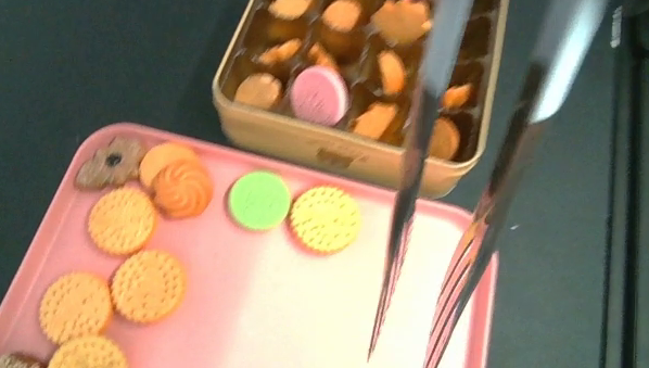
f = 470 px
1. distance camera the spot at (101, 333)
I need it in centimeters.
29.3
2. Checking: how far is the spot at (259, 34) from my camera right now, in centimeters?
34.7
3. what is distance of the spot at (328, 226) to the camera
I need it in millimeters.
324
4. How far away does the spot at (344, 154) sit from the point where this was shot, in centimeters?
32.5
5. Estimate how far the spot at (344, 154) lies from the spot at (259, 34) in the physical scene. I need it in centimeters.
11.3
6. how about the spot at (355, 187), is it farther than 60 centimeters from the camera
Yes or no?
no
